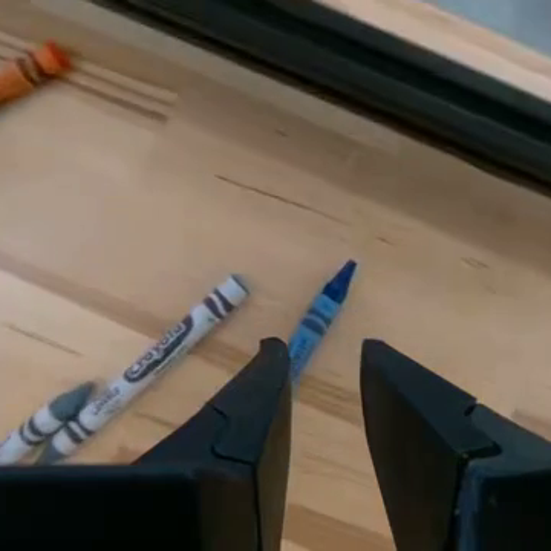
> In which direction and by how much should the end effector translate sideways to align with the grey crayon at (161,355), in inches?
The lateral move that lines the hand up with the grey crayon at (161,355) is 2.0in left.
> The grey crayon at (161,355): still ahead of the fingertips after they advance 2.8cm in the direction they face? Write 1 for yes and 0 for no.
1
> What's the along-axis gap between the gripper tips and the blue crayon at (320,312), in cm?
Only counting the approach direction, the blue crayon at (320,312) is forward of the fingertip plane by 5.0cm.
